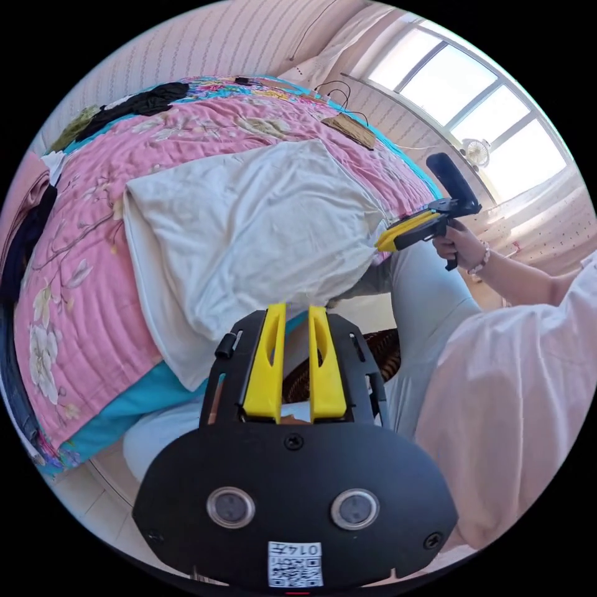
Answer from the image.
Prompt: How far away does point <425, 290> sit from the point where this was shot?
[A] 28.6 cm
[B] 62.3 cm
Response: A

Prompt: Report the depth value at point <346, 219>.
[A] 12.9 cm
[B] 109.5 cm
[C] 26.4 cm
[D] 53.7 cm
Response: C

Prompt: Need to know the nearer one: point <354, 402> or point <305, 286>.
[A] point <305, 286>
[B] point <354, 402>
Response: B

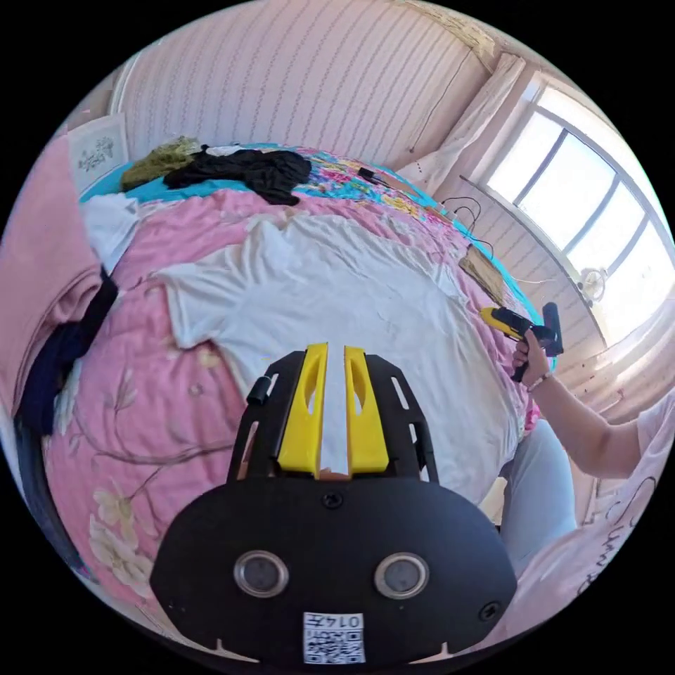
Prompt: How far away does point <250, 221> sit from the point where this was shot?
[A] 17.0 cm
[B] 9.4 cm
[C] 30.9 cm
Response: C

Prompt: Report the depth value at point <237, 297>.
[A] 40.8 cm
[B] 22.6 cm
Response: B

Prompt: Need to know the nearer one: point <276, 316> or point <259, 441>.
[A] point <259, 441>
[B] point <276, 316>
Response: A

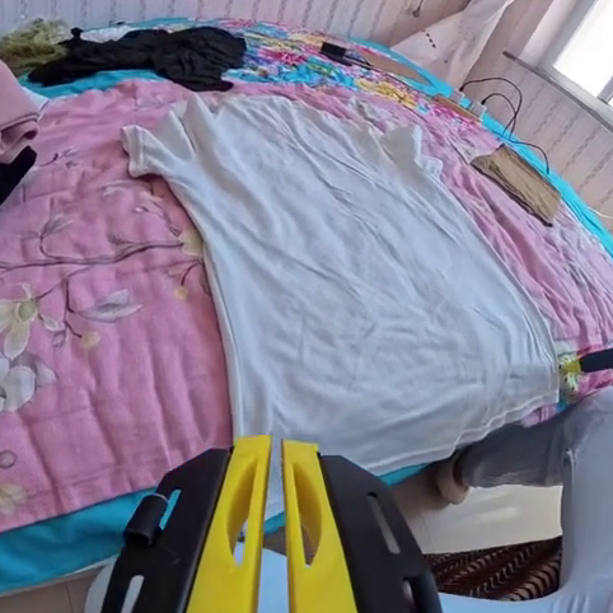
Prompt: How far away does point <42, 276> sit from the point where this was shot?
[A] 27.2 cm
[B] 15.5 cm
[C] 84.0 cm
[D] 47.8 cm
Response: A

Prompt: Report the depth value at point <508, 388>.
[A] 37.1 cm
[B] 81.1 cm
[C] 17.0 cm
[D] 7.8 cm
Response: A

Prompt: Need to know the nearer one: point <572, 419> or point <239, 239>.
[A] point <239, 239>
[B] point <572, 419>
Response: A

